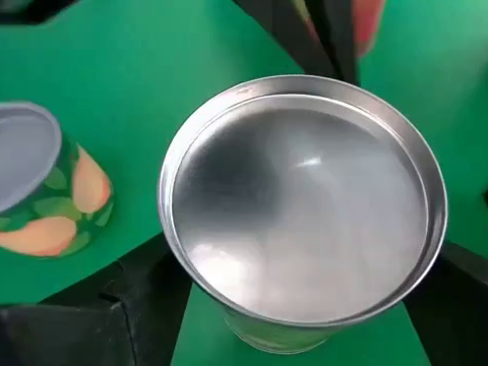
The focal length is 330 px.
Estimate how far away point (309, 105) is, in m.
0.091
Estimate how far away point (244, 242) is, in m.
0.077
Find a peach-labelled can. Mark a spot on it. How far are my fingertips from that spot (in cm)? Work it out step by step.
Where the fingertips would meet: pixel (303, 240), depth ≈ 10.9 cm
Peach-labelled can: pixel (22, 183), depth ≈ 15.1 cm
Forward = object depth - fingertip depth = 15.1 - 10.9 = 4.2 cm
Right of the fingertips ≈ -12.5 cm
Down from the fingertips ≈ -1.9 cm
Total distance = √(forward² + right² + down²) = √(4.2² + (-12.5)² + (-1.9)²) = 13.3 cm
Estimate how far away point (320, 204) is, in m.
0.083
